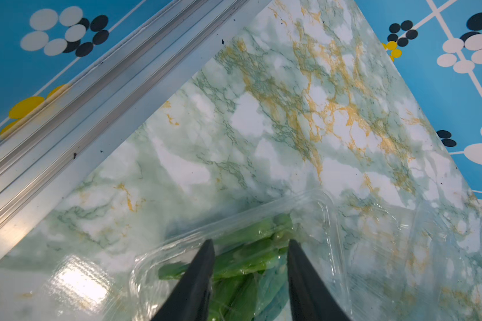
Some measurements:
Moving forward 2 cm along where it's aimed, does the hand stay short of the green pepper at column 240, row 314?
Yep
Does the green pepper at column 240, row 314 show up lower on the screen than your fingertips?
Yep
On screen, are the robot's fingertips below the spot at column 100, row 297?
Nope
